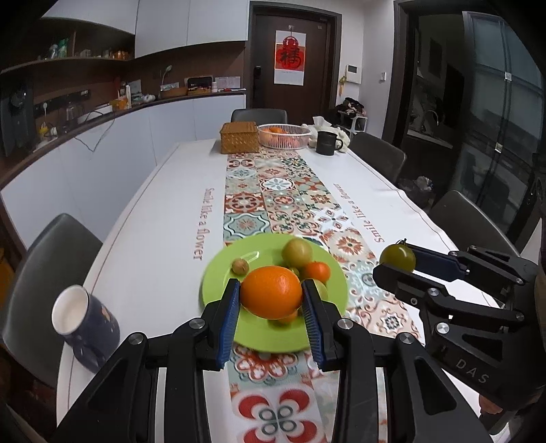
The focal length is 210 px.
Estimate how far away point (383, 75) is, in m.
1.325
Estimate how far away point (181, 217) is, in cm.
45.6
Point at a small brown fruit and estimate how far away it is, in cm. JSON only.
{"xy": [240, 265], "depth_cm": 31.5}
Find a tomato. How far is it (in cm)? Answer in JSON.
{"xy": [397, 258], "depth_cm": 12.1}
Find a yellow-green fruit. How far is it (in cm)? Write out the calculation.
Location: (297, 252)
Endpoints: (283, 261), (310, 244)
Size in pixels = sqrt((310 - 283)**2 + (261 - 244)**2) = 32 px
Physical size ~ 4.9 cm
Depth = focal length * physical size / size in pixels = 210 * 4.9 / 32 = 32.2 cm
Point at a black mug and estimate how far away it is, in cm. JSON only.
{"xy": [327, 142], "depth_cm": 80.6}
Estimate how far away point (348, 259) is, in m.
0.370
